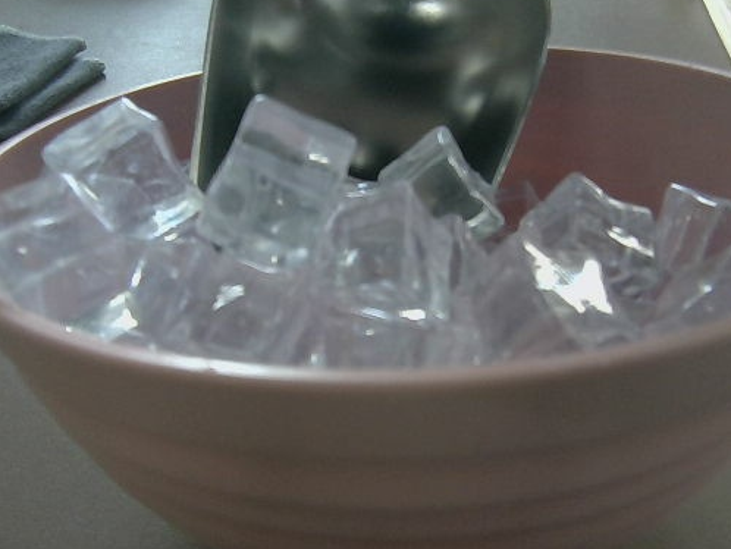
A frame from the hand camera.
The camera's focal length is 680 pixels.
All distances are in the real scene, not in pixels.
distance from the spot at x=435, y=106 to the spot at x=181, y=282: 10.8 cm
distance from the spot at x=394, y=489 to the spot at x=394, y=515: 0.7 cm
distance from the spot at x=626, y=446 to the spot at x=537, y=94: 15.6 cm
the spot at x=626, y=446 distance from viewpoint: 10.0 cm
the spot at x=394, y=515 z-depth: 10.4 cm
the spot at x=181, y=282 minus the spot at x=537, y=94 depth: -9.7 cm
